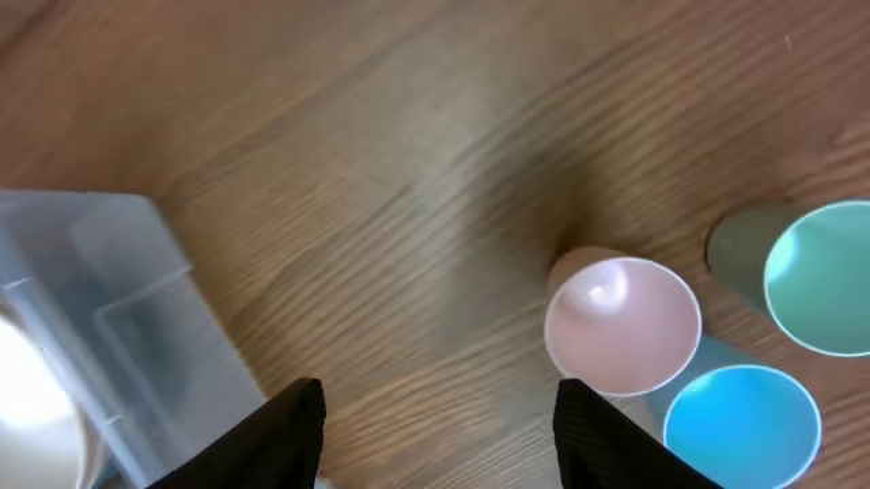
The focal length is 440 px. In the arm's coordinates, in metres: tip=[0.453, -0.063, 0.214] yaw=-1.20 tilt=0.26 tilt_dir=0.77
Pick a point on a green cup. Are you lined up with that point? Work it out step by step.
Green cup: at (823, 277)
Where the gripper would land: (465, 233)
Gap right in the image ≈ 0.216 m
Gap up in the image ≈ -0.016 m
Image right, in the arm's axes = (cos(yaw), sin(yaw)) = (cos(-1.20), sin(-1.20)) = (0.362, -0.932)
Image up, in the arm's axes = (-sin(yaw), cos(yaw)) = (0.932, 0.362)
Move = gap right · image right + gap up · image up = 0.216 · (0.362, -0.932) + (-0.016) · (0.932, 0.362) = (0.063, -0.207) m
Goal = tip + move = (0.453, -0.063) + (0.063, -0.207) = (0.516, -0.270) m
Length of the move = √(0.063² + (-0.207)²) = 0.216 m
Lined up (within 0.02 m)? 0.216 ≥ 0.02, so no
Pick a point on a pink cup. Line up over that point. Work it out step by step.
Pink cup: at (624, 326)
Where the gripper would land: (465, 233)
Gap right in the image ≈ 0.103 m
Gap up in the image ≈ -0.052 m
Image right, in the arm's axes = (cos(yaw), sin(yaw)) = (cos(-1.20), sin(-1.20)) = (0.362, -0.932)
Image up, in the arm's axes = (-sin(yaw), cos(yaw)) = (0.932, 0.362)
Move = gap right · image right + gap up · image up = 0.103 · (0.362, -0.932) + (-0.052) · (0.932, 0.362) = (-0.011, -0.115) m
Goal = tip + move = (0.453, -0.063) + (-0.011, -0.115) = (0.442, -0.178) m
Length of the move = √((-0.011)² + (-0.115)²) = 0.116 m
Lined up before moving (within 0.02 m)? 0.116 ≥ 0.02, so no
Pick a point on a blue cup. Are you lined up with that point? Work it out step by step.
Blue cup: at (741, 424)
Where the gripper would land: (465, 233)
Gap right in the image ≈ 0.167 m
Gap up in the image ≈ -0.100 m
Image right, in the arm's axes = (cos(yaw), sin(yaw)) = (cos(-1.20), sin(-1.20)) = (0.362, -0.932)
Image up, in the arm's axes = (-sin(yaw), cos(yaw)) = (0.932, 0.362)
Move = gap right · image right + gap up · image up = 0.167 · (0.362, -0.932) + (-0.100) · (0.932, 0.362) = (-0.033, -0.192) m
Goal = tip + move = (0.453, -0.063) + (-0.033, -0.192) = (0.420, -0.255) m
Length of the move = √((-0.033)² + (-0.192)²) = 0.195 m
Lined up (within 0.02 m)? 0.195 ≥ 0.02, so no
